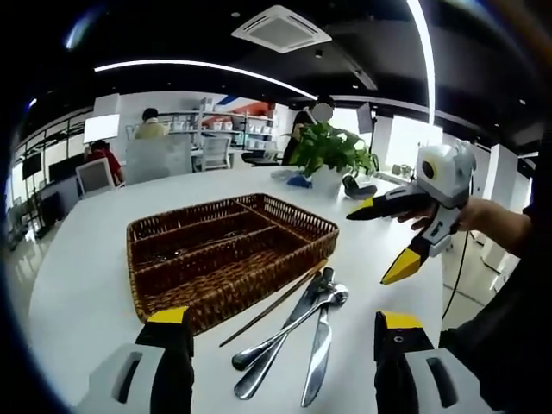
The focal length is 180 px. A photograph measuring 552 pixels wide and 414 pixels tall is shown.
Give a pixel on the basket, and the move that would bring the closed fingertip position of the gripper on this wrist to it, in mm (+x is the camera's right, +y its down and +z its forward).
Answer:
(226,258), offset (-89, 3, 142)

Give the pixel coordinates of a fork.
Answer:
[304,303]

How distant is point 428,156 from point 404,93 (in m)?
4.51

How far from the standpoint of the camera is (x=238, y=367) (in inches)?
5.28

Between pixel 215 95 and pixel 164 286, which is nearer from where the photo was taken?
pixel 164 286

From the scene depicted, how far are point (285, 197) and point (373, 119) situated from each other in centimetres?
158.5

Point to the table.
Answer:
[77,285]

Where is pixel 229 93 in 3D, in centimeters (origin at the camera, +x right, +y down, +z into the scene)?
(-143.5, -331.2, 361.2)

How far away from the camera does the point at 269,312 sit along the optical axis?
20.9 cm

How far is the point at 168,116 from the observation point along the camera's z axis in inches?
124.38

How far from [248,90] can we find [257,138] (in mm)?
1436

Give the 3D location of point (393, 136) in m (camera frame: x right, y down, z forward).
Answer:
(2.752, -2.220, 3.680)

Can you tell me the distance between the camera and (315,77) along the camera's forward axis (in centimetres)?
313.3

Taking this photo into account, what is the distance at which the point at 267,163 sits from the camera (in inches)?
77.12

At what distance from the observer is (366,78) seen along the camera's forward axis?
8.603 feet

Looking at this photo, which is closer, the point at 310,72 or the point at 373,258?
the point at 373,258

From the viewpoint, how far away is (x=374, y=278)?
0.29 m

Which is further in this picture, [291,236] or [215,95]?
[215,95]

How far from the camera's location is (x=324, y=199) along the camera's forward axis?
0.68 m

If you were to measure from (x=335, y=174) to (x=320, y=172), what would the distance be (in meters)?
0.07
